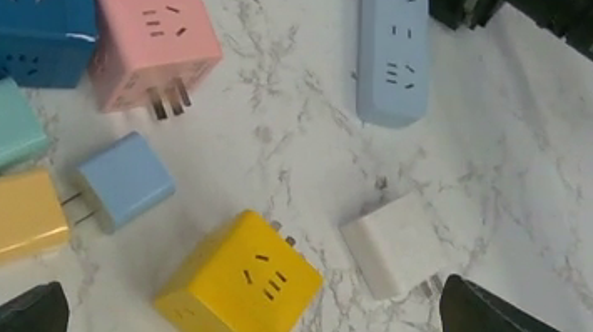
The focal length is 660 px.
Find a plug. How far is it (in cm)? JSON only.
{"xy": [396, 246], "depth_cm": 42.2}
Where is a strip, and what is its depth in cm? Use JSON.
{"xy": [391, 24], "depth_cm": 47.8}
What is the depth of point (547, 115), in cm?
57.7
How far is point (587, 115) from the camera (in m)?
0.60
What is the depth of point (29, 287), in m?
0.34
